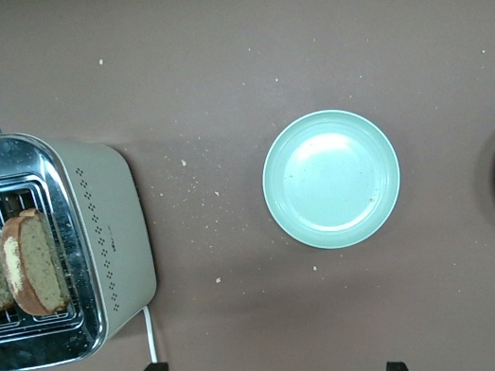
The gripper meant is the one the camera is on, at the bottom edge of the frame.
left/right + up/down from the tool axis to the top bread slice at column 28, row 256
(Unit: inches) Use a full sentence.
=> To face the top bread slice at column 28, row 256 head-on, the hand should translate 9.6 inches left and 0.9 inches up.
Lateral shift needed to align the end effector with the toaster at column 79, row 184 in inches? Use a full sentence.
=> The arm's lateral step to align the jaws with the toaster is 8.9 inches left.
In the camera's picture, would you move the gripper up or down to point at the toaster? Use a full sentence.
=> For pointing at the toaster, the required shift in the wrist image is up.
How far forward along the gripper's axis does the toaster sit relative to the gripper's fingertips in inches? Use a full sentence.
=> Projected onto the approach axis, the distance from the fingertips to the toaster comes to 9.0 inches.
